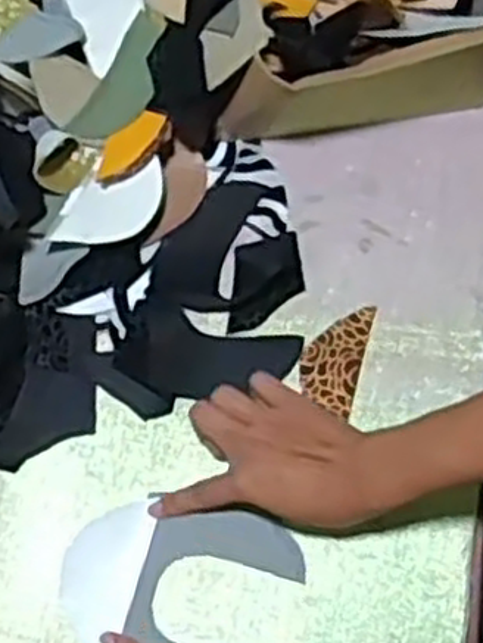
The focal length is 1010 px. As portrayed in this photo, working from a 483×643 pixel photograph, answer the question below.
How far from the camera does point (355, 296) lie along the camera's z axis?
2.376 ft

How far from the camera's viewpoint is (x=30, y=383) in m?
0.698

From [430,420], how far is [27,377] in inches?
11.36

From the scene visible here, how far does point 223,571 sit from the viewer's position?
657 mm

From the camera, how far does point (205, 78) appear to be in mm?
685

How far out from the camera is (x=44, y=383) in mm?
698

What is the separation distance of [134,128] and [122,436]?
0.695ft

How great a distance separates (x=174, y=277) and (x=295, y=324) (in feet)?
0.301

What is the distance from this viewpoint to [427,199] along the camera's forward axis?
2.451 ft

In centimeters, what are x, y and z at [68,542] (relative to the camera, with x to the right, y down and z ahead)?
(-11.5, 14.7, 66.2)

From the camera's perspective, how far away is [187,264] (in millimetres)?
719

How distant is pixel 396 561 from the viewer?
65.7 centimetres

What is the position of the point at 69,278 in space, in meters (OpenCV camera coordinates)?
(-0.120, -0.029, 0.703)

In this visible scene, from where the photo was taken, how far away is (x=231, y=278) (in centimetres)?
73.0

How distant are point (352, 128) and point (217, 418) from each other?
25.6 centimetres

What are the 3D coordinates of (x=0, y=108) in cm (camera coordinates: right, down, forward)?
(-17.0, -15.0, 71.4)

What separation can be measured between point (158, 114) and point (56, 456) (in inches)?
9.65

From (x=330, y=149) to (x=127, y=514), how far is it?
1.002ft
